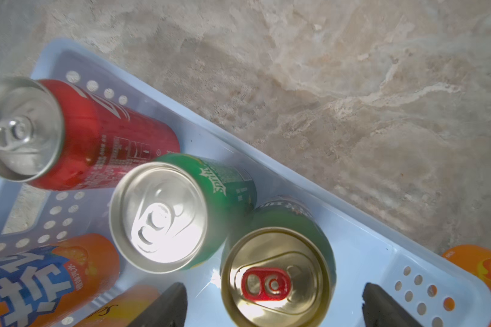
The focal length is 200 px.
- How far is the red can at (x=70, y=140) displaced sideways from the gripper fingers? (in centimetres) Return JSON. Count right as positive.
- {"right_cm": -11.7}
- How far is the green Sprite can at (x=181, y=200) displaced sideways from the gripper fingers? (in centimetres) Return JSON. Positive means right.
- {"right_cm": -5.0}
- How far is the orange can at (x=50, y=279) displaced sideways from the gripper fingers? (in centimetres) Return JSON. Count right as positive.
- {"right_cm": -18.3}
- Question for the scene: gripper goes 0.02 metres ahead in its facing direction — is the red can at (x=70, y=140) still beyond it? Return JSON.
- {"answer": true}
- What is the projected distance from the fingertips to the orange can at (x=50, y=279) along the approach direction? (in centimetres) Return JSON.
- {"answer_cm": 4.9}
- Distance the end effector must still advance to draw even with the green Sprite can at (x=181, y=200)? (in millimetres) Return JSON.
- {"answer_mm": 28}
